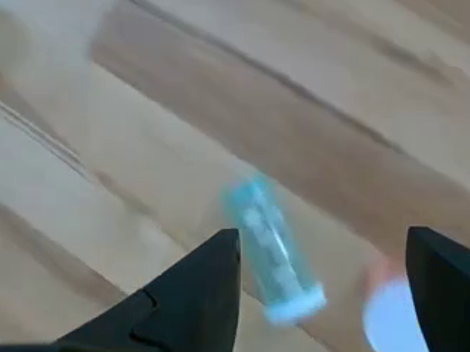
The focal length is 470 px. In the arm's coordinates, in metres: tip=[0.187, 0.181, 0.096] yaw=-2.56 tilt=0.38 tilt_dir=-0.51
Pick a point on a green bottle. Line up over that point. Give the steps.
Green bottle: pixel (269, 254)
Where the gripper would land: (354, 201)
Offset right in the picture ≈ -0.039 m
Offset up in the picture ≈ -0.025 m
Picture right, in the arm's axes = (cos(yaw), sin(yaw)) = (cos(-2.56), sin(-2.56)) = (-0.836, -0.549)
Picture up, in the arm's axes = (-sin(yaw), cos(yaw)) = (0.549, -0.836)
Move = offset right × picture right + offset up × picture up = -0.039 × (-0.836, -0.549) + (-0.025) × (0.549, -0.836) = (0.019, 0.042) m
New position = tip + move = (0.187, 0.181) + (0.019, 0.042) = (0.206, 0.223) m
Length of the move = √(0.019² + 0.042²) = 0.046 m
Lined up before moving (within 0.02 m)? 0.046 ≥ 0.02, so no
